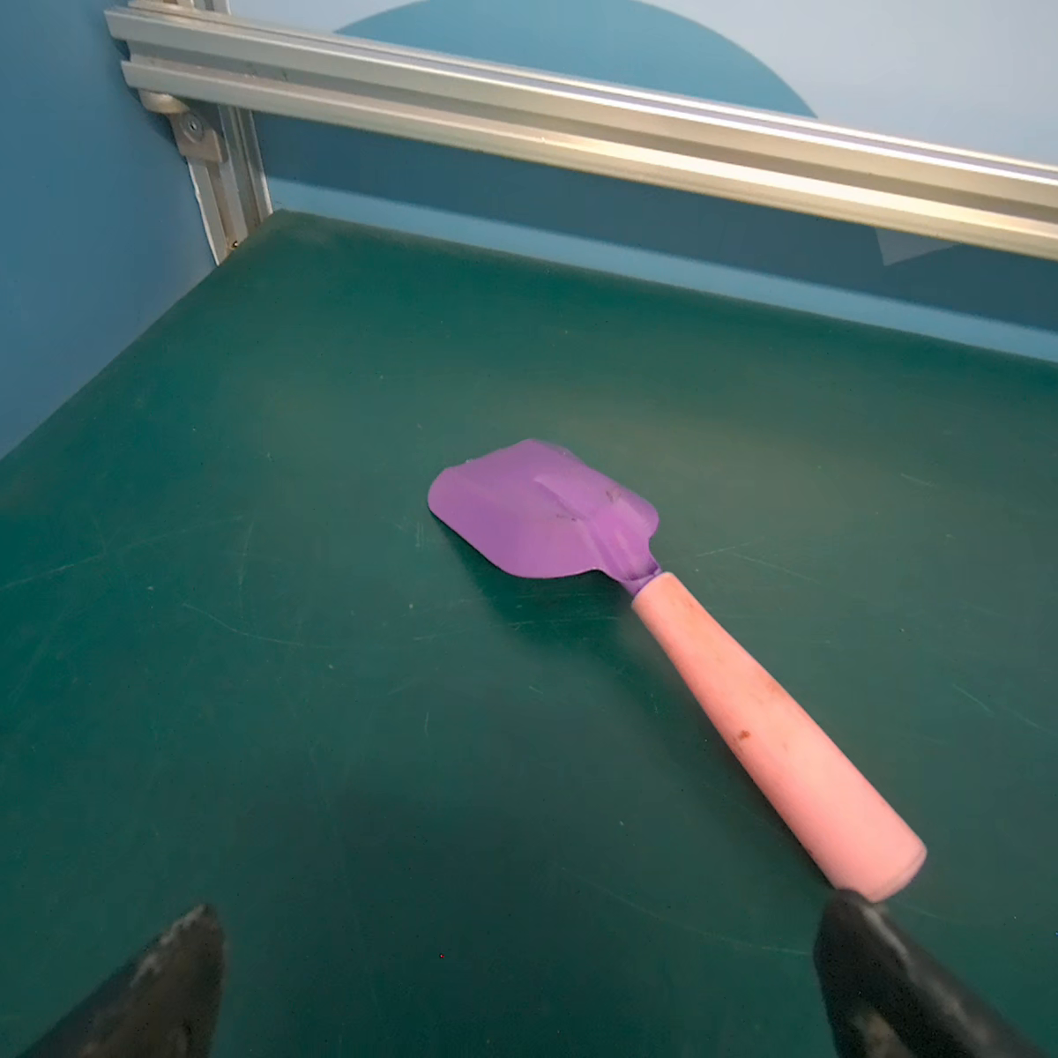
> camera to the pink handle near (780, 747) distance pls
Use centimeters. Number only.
16.7
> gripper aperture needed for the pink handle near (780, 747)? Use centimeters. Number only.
2.3
